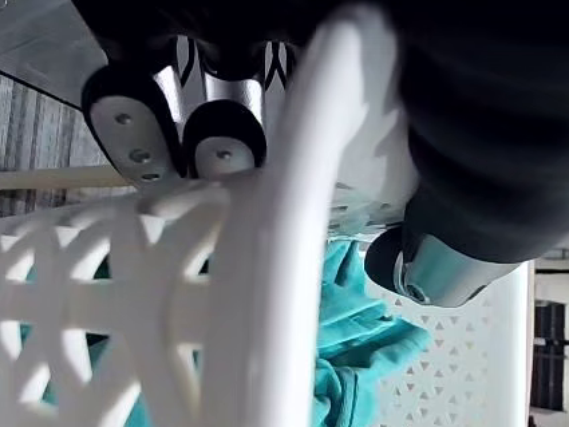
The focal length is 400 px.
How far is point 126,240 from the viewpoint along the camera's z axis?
0.255 ft

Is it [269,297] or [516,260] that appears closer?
[269,297]

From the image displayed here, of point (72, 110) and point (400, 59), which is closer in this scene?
point (400, 59)

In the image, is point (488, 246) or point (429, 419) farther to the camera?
point (429, 419)

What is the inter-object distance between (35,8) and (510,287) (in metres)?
0.635

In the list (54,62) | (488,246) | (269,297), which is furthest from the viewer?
(54,62)

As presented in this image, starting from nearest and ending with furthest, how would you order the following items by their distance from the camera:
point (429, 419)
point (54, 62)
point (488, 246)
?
point (488, 246)
point (429, 419)
point (54, 62)

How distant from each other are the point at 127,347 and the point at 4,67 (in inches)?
29.58

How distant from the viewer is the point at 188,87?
0.093 m

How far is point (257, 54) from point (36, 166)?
0.741 m

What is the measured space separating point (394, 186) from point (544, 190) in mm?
26

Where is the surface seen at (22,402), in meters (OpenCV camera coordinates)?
(-0.057, 0.042, 0.093)

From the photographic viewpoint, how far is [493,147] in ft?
0.191

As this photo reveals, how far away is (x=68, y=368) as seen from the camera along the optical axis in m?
0.081

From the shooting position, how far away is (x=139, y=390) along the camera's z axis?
0.071 m

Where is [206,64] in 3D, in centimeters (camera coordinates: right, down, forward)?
(-1.5, -3.0, 8.5)

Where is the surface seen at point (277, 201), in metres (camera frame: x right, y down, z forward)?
(-0.001, -0.002, 0.055)

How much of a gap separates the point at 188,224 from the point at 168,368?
0.92 inches

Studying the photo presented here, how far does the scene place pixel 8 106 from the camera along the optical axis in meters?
0.672

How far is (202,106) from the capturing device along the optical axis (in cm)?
8.9

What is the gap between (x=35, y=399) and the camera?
0.296 feet

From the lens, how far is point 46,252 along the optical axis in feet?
0.314
